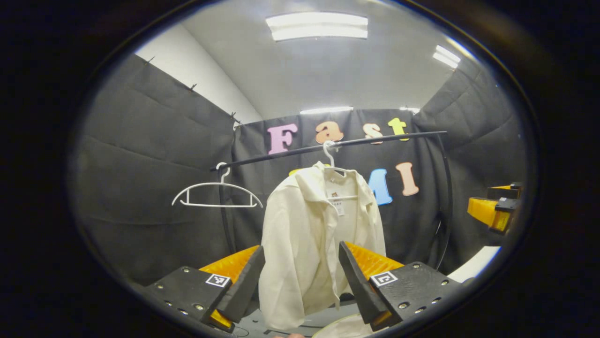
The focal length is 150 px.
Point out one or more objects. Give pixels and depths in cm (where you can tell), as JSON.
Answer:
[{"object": "cream shirt", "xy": [304, 234], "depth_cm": 32.4}, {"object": "empty white hanger", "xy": [216, 195]}, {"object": "black rail", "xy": [328, 146], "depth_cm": 45.8}]

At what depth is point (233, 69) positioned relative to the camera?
1.69m

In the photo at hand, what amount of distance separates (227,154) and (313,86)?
6.661ft

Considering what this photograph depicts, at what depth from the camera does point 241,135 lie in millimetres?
1402

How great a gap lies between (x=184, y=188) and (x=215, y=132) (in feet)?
2.14

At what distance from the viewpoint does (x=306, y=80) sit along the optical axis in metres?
2.09

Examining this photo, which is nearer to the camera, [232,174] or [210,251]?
[210,251]

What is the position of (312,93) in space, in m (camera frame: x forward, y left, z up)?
(2.403, -0.245, 1.621)

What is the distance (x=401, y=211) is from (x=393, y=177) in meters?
0.30

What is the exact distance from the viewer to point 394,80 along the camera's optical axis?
1.62 metres

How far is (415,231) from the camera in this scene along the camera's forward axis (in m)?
0.77

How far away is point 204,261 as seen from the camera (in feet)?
2.08

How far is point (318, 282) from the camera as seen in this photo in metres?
0.30

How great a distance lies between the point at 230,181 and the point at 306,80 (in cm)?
217.9

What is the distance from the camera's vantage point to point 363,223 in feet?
1.36

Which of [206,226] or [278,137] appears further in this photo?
[278,137]

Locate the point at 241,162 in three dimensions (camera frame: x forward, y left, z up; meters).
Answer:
(0.544, 0.223, 0.038)
